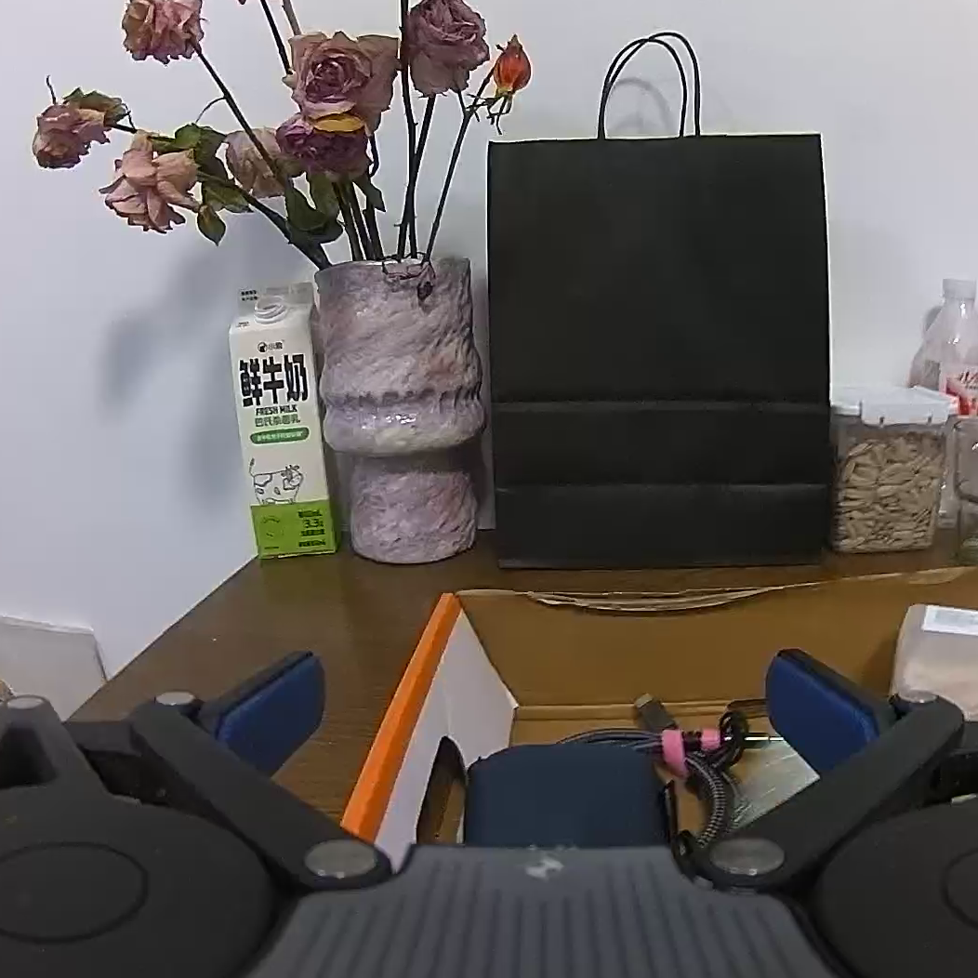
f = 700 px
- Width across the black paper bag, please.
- roughly 25.3 cm
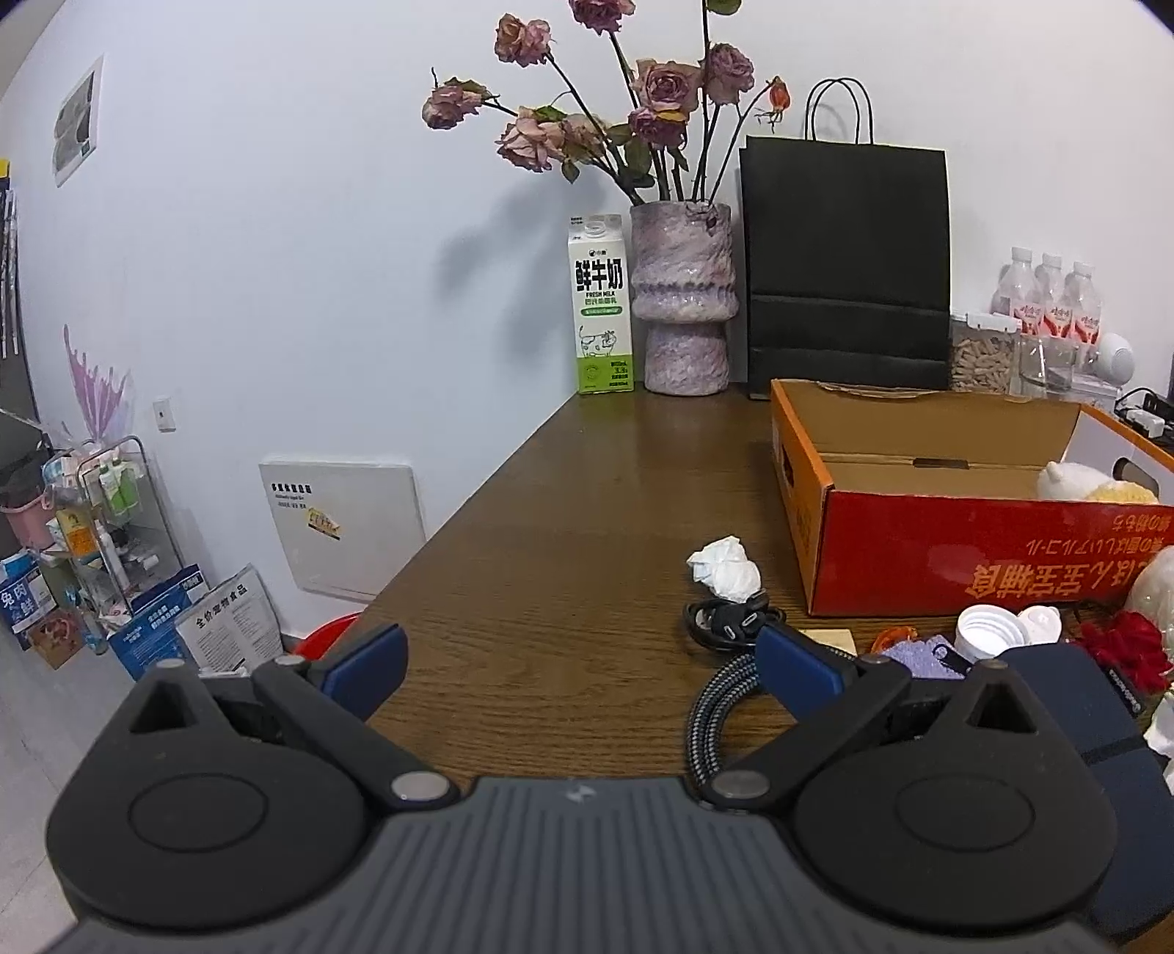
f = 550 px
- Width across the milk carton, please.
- roughly 7.3 cm
